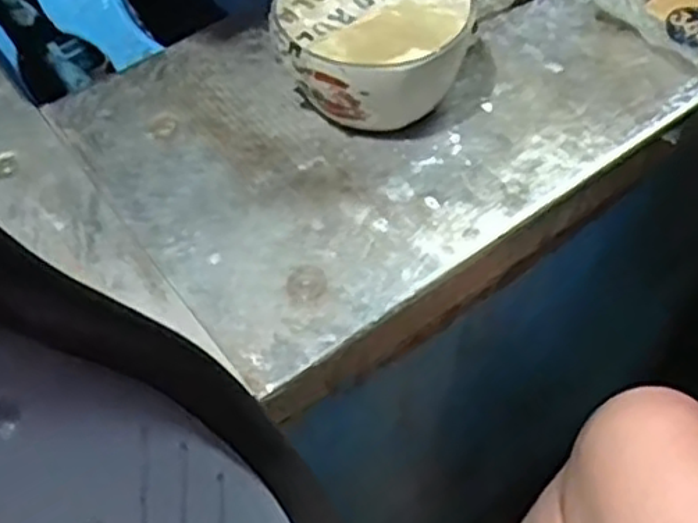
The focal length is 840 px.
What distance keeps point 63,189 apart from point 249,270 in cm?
12.2

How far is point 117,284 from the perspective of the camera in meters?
0.42

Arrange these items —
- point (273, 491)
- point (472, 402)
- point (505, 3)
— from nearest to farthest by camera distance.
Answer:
1. point (273, 491)
2. point (505, 3)
3. point (472, 402)

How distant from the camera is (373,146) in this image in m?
0.47

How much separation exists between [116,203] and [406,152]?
0.531ft

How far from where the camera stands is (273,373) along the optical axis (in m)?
0.39

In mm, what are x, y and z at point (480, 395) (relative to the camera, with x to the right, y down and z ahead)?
(97, 99, 621)

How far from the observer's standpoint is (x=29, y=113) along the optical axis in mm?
502

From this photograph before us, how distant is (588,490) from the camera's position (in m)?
0.56

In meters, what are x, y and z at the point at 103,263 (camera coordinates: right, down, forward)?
(-0.125, 0.001, 0.432)

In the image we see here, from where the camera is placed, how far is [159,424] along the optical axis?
210mm

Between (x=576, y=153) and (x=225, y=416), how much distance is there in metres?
0.30

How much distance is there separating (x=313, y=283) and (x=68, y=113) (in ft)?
0.65

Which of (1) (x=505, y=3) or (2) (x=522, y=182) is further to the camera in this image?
(1) (x=505, y=3)

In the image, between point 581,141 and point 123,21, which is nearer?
point 581,141

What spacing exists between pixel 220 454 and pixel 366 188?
0.24 metres

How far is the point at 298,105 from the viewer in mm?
497

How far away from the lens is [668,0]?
0.53 metres

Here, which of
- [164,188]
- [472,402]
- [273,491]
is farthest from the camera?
[472,402]

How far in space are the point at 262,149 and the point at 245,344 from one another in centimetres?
12.8

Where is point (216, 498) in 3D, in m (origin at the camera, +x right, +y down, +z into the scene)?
(-0.035, 0.063, 0.227)

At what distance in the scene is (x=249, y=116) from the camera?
0.50 m
